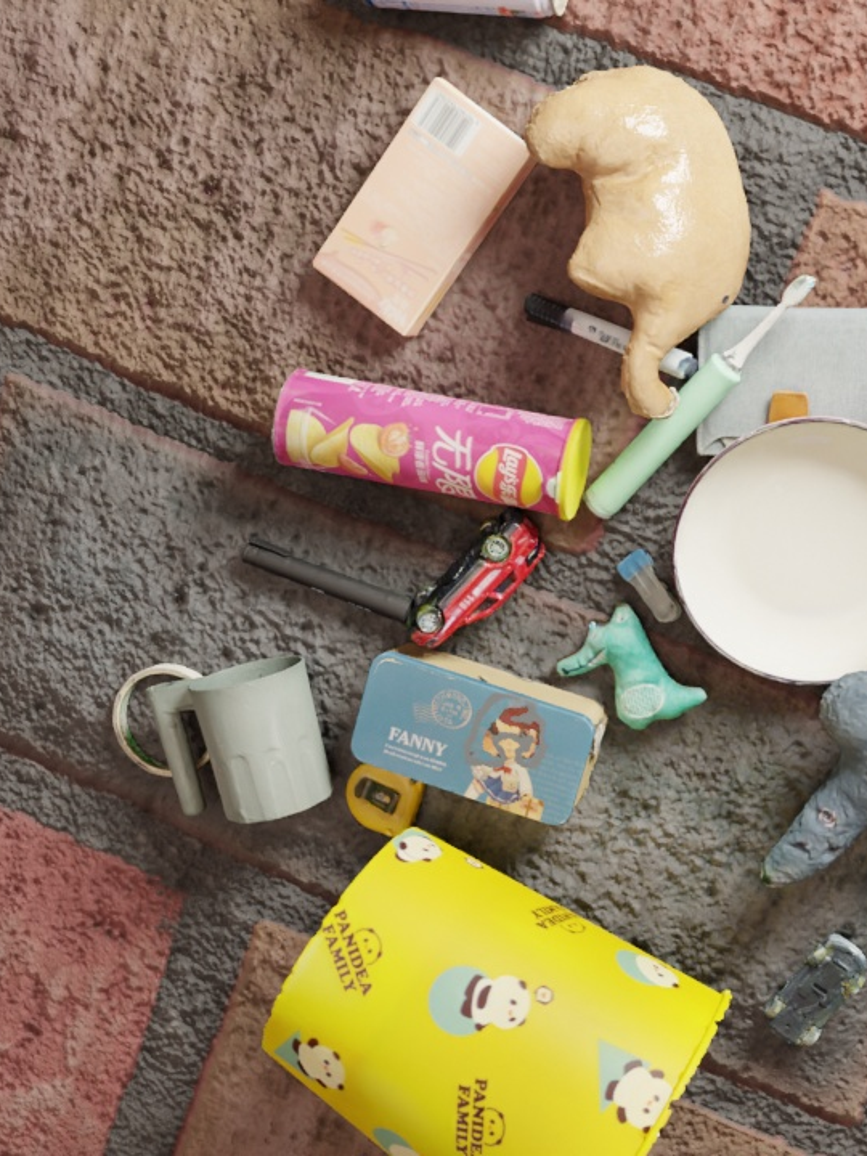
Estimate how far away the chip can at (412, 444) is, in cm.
102.4
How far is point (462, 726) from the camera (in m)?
1.03
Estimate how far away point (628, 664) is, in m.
1.04
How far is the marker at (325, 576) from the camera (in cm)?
108.0
